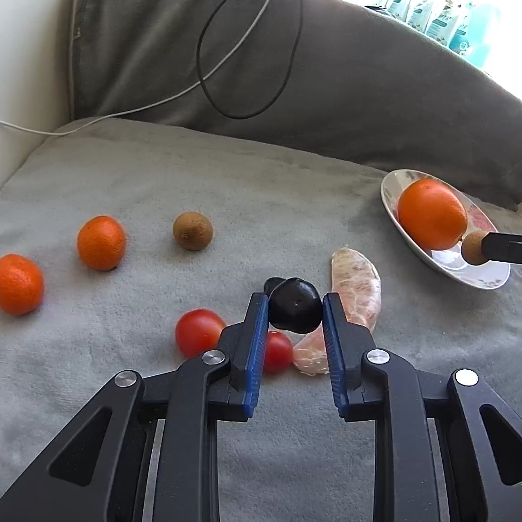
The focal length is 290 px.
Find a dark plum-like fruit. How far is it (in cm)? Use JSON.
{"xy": [297, 317], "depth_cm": 11.4}
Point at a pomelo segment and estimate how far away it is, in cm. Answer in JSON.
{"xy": [356, 286], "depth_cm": 20.5}
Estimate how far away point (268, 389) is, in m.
0.149
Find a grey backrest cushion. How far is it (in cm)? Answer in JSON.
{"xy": [349, 91], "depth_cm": 32.7}
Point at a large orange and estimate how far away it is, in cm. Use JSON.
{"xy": [432, 214], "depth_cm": 24.7}
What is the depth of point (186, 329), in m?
0.140
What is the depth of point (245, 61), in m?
0.287
